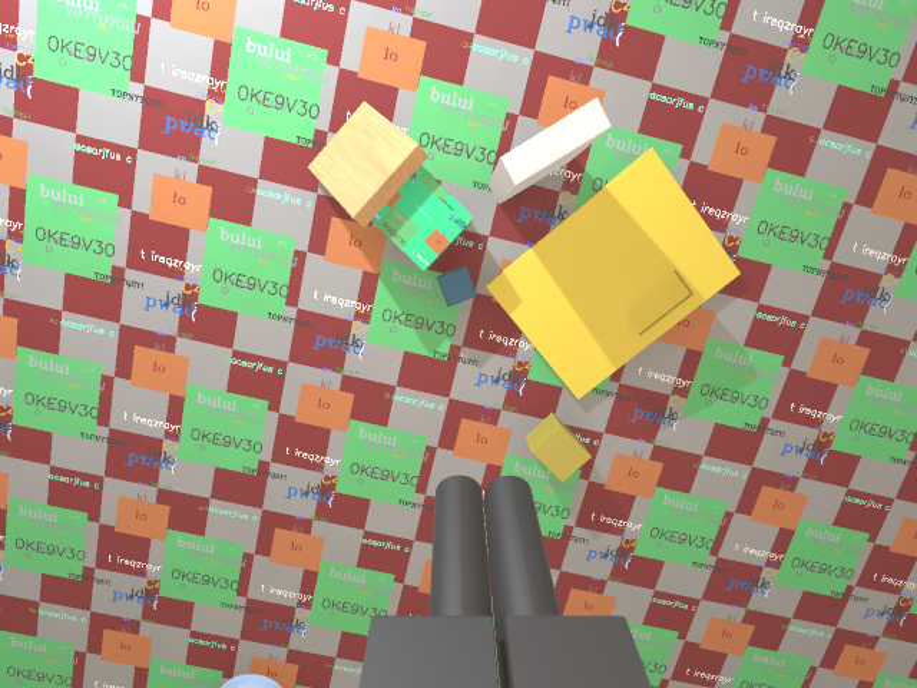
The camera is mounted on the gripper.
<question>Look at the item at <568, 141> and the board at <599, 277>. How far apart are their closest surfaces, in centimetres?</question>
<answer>4.0 centimetres.</answer>
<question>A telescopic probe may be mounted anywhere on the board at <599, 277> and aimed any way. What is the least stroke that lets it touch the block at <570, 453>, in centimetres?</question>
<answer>2.9 centimetres.</answer>
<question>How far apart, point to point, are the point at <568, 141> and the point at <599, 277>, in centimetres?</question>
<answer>15.9 centimetres.</answer>
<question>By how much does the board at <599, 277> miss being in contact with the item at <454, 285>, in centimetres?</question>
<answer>1.1 centimetres.</answer>
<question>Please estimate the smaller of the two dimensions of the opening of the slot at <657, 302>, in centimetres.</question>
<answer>3.2 centimetres.</answer>
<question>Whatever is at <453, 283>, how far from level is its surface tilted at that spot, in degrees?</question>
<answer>0°.</answer>
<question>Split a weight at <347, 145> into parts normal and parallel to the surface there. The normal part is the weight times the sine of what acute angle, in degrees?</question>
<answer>50°.</answer>
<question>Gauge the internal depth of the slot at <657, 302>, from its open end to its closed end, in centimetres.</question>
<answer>0.6 centimetres.</answer>
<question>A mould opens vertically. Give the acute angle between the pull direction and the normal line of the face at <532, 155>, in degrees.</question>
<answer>0°.</answer>
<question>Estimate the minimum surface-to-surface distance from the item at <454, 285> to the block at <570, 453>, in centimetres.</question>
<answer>15.1 centimetres.</answer>
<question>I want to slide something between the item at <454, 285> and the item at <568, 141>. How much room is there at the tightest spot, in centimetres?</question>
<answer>6.7 centimetres.</answer>
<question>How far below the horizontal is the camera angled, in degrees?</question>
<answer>79°.</answer>
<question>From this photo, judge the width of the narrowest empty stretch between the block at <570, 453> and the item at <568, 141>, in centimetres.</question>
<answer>22.2 centimetres.</answer>
